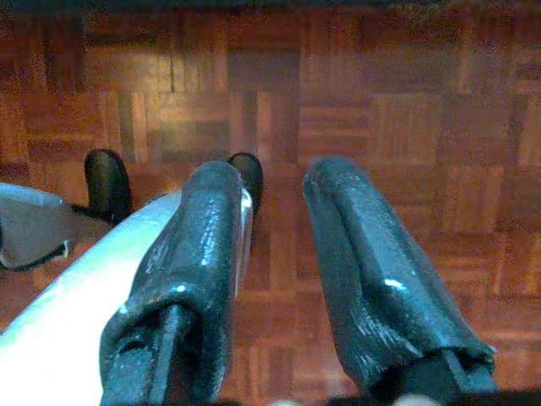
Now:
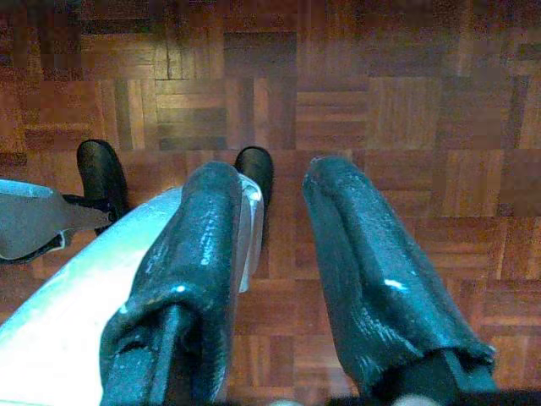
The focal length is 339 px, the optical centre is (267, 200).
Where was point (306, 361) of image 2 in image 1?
[305, 373]
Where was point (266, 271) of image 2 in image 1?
[266, 283]
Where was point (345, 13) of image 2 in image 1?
[348, 30]
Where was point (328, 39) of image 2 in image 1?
[330, 55]
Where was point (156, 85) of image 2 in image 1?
[160, 98]
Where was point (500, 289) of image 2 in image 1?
[498, 304]
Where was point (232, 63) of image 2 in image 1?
[235, 78]
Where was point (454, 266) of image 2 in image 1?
[453, 280]
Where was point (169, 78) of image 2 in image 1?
[173, 91]
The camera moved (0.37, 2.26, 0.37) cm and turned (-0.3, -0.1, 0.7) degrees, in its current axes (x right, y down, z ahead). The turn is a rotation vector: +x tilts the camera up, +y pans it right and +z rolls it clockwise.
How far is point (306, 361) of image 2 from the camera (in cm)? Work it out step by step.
In image 1: (305, 373)
Lens distortion: small
With the camera's turn undone = (305, 373) rotated by (0.3, 0.1, -0.7) degrees = (308, 370)
Shift in y = 370 - 361 = 9 px, too small to triangulate
Estimated depth ≈ 73.7 cm
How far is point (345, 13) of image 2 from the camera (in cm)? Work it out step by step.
In image 1: (348, 30)
Lens distortion: small
With the camera's turn undone = (348, 30) rotated by (0.3, 0.1, -0.7) degrees = (347, 27)
Shift in y = 27 - 13 = 14 px
Pixels from centre = 27 - 200 = -173 px
Depth = (focal length · move down - pixels from centre · move ahead) / shift = (339 · 2.26 - (-173) · 0.37) / 14 = (766.14 - (-64.01)) / 14 = 830.15 / 14 = 59.3 cm
